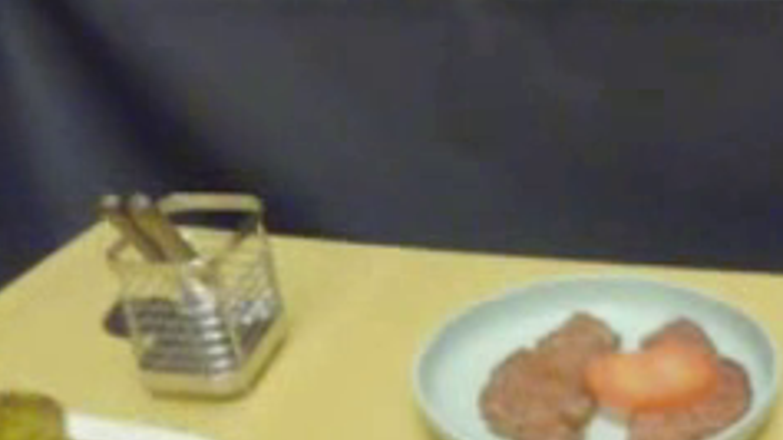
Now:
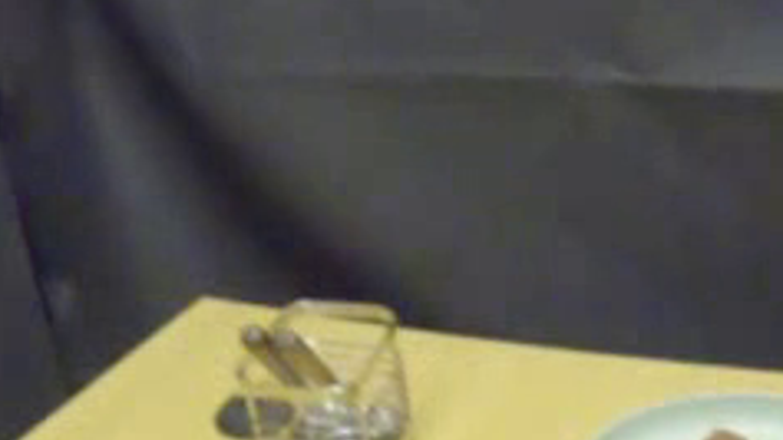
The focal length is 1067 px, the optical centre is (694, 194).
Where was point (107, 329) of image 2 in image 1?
[17, 252]
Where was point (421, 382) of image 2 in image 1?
[295, 276]
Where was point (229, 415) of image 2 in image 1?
[114, 316]
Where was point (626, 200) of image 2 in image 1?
[501, 109]
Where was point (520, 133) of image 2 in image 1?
[399, 48]
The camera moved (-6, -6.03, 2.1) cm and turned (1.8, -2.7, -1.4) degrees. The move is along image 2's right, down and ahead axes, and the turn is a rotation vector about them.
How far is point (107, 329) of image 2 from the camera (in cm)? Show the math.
In image 1: (17, 252)
Lens distortion: too large to triangulate
Depth by eye ≈ 92.1 cm
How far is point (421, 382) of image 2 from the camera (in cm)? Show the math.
In image 1: (295, 276)
Lens distortion: too large to triangulate
Depth by eye ≈ 72.1 cm
